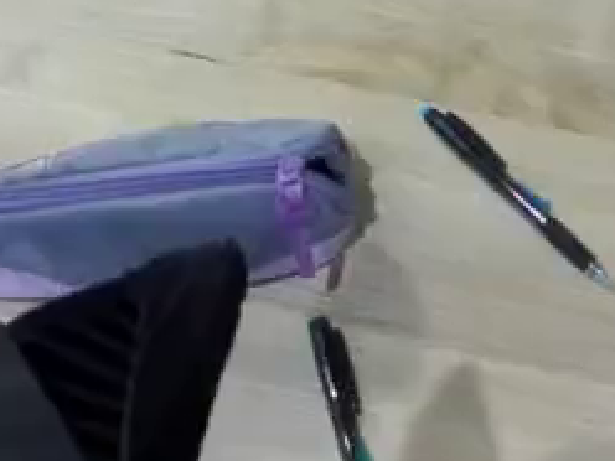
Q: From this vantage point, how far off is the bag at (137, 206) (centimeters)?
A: The bag at (137, 206) sits about 44 cm away.
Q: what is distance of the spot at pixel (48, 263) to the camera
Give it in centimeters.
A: I'd say 48 cm.
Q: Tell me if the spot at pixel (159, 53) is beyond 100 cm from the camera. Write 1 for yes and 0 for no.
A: 0
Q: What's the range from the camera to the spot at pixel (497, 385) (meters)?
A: Depth: 0.48 m.
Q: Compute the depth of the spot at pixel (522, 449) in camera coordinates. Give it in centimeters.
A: That's 47 cm.
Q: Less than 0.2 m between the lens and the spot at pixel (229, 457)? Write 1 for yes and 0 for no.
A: 0
